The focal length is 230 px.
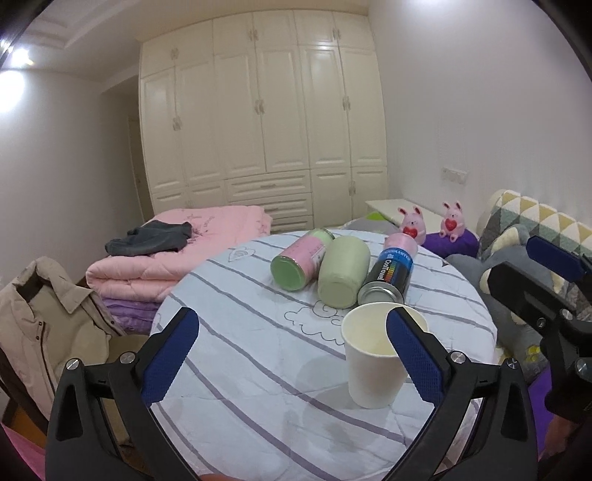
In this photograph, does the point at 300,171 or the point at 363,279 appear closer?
the point at 363,279

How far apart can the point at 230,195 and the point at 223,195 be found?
0.067 metres

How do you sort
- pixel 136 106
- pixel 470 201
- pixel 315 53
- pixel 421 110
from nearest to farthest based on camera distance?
1. pixel 470 201
2. pixel 421 110
3. pixel 315 53
4. pixel 136 106

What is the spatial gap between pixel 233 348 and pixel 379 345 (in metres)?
0.172

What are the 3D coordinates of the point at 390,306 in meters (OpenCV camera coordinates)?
(0.088, 0.056, 0.183)

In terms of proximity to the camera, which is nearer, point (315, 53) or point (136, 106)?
point (315, 53)

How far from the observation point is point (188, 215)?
143.6 centimetres

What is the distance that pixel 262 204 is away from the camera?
2.079 m

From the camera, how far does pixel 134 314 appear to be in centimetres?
86.4

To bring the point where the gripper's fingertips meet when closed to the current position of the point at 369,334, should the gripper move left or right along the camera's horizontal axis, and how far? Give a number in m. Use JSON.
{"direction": "right", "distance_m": 0.071}

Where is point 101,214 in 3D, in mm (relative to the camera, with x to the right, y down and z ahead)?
(-2398, -365, 2148)

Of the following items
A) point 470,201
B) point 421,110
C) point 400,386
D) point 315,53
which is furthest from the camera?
point 315,53

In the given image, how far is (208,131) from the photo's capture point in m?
1.775

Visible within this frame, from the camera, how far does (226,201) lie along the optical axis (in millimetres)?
2041

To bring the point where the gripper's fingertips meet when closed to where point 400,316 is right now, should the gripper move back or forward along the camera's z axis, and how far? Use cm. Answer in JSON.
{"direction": "back", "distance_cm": 3.2}

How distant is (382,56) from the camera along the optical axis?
57.95 inches

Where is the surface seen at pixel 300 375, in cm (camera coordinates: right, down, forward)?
(1.1, 14.0, 21.4)

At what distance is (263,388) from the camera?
7.86 inches

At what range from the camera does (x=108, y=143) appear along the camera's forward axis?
85.66 inches

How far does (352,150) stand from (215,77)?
1439 mm

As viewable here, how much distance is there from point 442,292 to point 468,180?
1.134 meters

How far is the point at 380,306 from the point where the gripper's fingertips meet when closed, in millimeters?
98

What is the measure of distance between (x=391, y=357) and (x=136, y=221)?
380.9cm

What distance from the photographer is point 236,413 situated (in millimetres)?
171

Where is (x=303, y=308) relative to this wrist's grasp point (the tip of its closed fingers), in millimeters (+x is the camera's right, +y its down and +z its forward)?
(19, 60, 194)

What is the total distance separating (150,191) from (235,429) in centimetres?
232.2

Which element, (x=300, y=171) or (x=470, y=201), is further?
(x=300, y=171)
